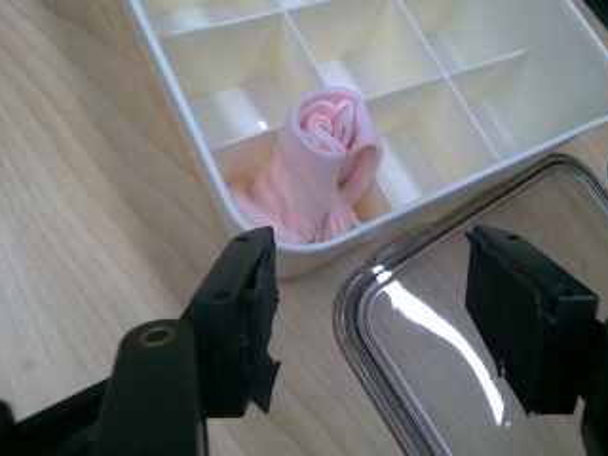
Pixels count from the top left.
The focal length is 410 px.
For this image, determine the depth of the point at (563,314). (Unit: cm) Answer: 6.4 centimetres
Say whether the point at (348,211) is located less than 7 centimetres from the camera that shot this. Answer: no
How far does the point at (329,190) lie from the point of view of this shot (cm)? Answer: 17.0 centimetres
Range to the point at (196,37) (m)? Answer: 0.192 metres
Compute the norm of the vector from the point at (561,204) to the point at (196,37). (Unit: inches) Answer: 9.1 inches
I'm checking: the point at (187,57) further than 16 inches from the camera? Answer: no
